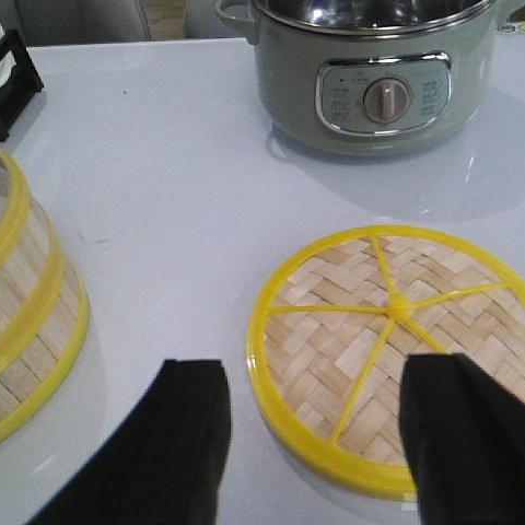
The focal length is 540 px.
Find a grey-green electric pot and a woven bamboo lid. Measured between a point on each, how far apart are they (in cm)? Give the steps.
Grey-green electric pot: pixel (362, 77), depth ≈ 45.9 cm
Woven bamboo lid: pixel (372, 295), depth ≈ 38.9 cm
Difference in the image plane ≈ 18.0 cm
Depth difference = 45.9 − 38.9 = 7.0 cm
Total distance = √(difference in the image plane² + depth difference²) = √(18.0² + 7.0²) = 19.3 cm
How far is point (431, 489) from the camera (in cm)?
8.4
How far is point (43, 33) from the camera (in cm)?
89.1
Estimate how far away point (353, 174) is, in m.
0.541
